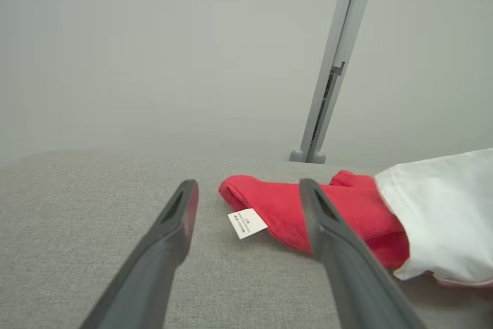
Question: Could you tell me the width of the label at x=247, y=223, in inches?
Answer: 1.1 in

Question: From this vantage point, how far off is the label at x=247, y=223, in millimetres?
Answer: 242 mm

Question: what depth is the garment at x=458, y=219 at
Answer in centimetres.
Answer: 19.4 cm

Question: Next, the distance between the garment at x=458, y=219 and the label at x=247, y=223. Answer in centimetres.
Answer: 17.2 cm

